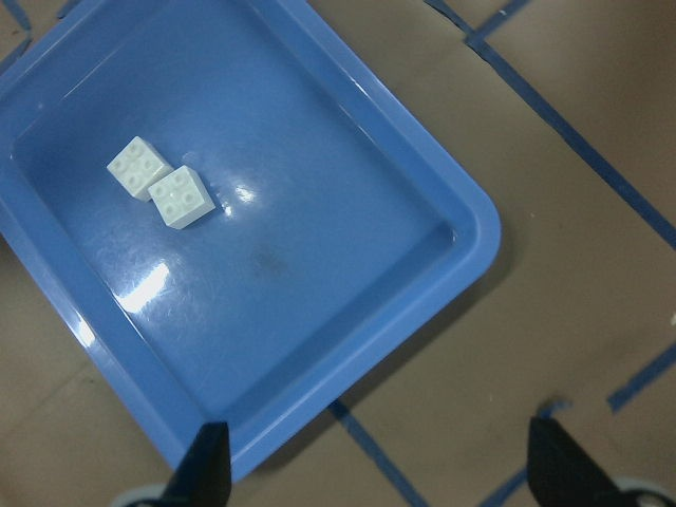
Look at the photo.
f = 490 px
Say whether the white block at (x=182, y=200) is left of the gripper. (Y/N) Y
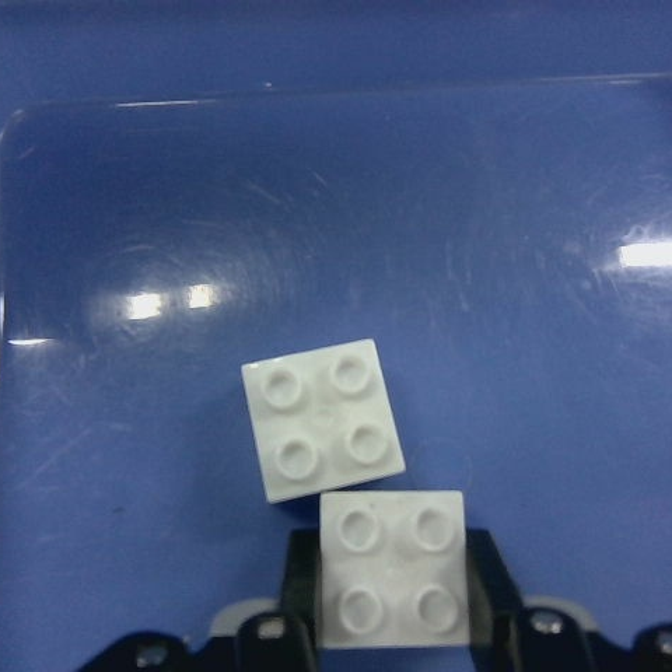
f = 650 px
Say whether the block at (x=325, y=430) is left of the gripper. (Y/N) Y
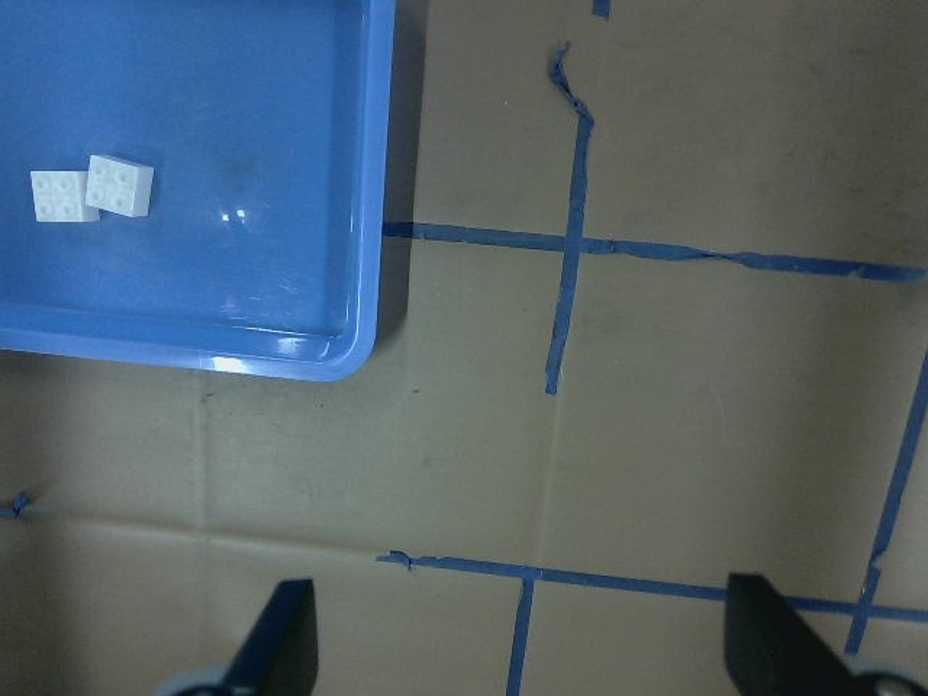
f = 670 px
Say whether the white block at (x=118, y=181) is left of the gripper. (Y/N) Y
